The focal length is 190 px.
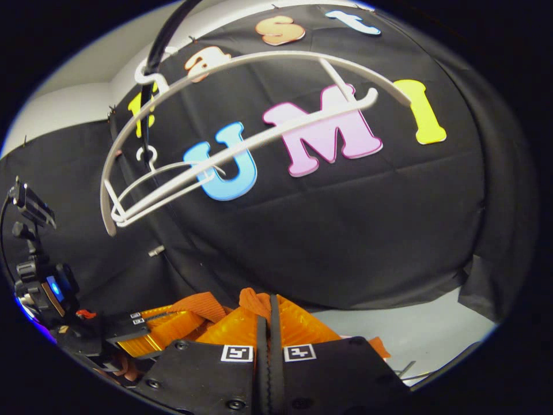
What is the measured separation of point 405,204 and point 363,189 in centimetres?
18.7

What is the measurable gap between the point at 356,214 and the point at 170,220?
0.88m

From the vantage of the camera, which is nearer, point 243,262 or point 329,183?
point 329,183

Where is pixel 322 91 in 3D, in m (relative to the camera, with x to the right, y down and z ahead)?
(0.159, -0.433, 0.481)

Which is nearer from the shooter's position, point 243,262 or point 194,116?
point 194,116

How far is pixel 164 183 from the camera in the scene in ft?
2.65

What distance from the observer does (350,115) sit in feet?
1.60

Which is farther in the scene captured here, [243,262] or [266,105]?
[243,262]

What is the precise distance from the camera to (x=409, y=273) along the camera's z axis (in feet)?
2.22

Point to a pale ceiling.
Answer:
(91, 65)

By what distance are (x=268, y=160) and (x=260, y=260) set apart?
503 mm

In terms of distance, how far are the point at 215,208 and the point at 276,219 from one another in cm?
27.2

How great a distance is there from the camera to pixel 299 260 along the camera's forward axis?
2.527ft

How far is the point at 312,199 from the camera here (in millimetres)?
644

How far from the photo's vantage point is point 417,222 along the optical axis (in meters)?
0.57

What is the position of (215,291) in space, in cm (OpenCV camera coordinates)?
(-37.0, 58.3, 98.0)

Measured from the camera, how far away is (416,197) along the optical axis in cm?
53.6

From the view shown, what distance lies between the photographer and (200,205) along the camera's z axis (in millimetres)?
780
